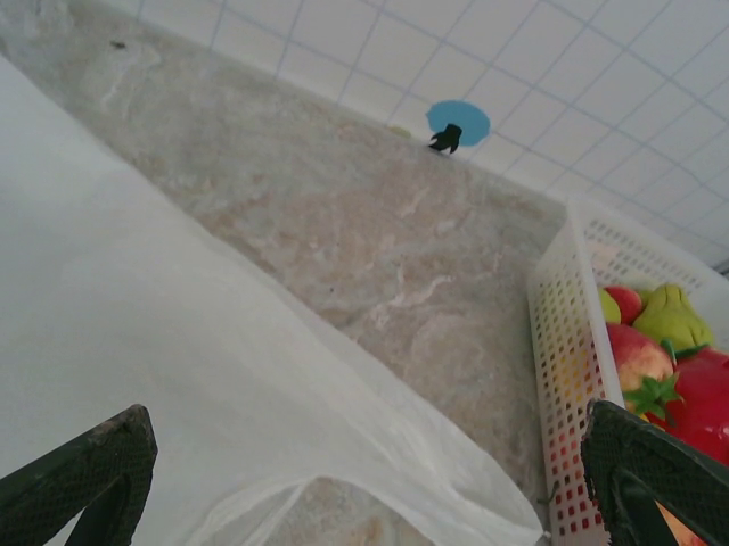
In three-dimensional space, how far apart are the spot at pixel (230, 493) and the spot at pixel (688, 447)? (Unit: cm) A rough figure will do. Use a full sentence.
The distance from the spot at pixel (230, 493) to the spot at pixel (688, 447) is 24 cm.
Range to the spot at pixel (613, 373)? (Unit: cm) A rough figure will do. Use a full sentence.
Seen from the camera, the spot at pixel (613, 373) lies at a depth of 29 cm.
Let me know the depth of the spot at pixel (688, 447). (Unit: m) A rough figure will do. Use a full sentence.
In camera coordinates, the spot at pixel (688, 447) has a depth of 0.07 m.
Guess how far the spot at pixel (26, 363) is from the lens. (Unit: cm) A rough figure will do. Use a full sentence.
The depth of the spot at pixel (26, 363) is 24 cm.
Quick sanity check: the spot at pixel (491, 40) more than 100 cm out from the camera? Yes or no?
no
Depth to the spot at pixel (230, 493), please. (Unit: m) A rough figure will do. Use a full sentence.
In camera coordinates, the spot at pixel (230, 493) has a depth of 0.25 m.
